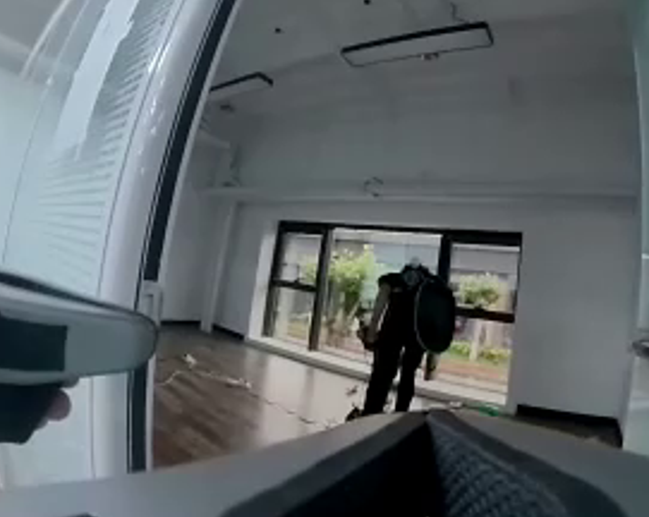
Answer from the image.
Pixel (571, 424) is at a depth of two hundred sixty-seven centimetres.
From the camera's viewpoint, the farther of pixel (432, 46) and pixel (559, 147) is pixel (559, 147).
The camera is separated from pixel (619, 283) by two hundred fifty-three centimetres.
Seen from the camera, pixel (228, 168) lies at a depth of five hundred seventy-three centimetres.
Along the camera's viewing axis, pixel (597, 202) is two hundred sixty-nine centimetres out.
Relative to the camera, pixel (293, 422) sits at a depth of two hundred sixty-nine centimetres.
